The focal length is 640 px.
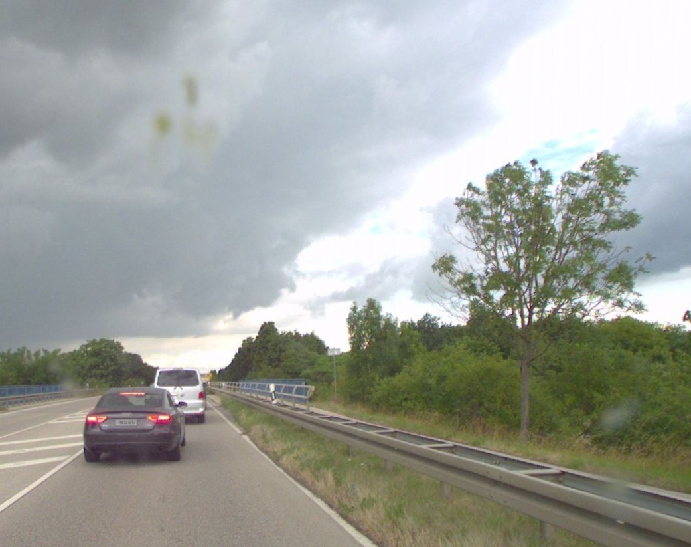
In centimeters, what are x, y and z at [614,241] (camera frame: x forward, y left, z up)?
(1597, -539, 52)

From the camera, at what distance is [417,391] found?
23624mm

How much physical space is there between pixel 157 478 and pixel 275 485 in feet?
6.16

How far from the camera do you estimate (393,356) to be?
28.6 m

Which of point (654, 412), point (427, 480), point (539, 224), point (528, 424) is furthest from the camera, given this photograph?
point (528, 424)

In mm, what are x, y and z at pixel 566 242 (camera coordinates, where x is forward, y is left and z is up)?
(15159, -4252, 490)

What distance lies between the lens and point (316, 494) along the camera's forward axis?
803 centimetres

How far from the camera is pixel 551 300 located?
14.8 metres

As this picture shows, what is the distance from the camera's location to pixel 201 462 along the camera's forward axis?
36.3 feet

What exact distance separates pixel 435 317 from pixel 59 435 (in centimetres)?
7130

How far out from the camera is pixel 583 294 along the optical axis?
17063mm

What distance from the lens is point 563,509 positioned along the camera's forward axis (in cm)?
459

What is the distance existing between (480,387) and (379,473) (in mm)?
10861

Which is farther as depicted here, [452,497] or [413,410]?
[413,410]

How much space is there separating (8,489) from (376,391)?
72.0 feet

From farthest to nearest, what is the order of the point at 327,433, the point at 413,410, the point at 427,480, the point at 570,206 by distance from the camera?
the point at 413,410 > the point at 570,206 > the point at 327,433 > the point at 427,480

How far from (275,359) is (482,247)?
53.5 m

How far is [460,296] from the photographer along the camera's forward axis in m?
17.7

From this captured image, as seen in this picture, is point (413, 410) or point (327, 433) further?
point (413, 410)

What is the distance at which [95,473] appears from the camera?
387 inches

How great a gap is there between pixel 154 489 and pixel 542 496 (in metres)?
5.13

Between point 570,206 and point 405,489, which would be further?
point 570,206

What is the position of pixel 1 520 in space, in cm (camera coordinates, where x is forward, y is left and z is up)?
(605, 368, -261)
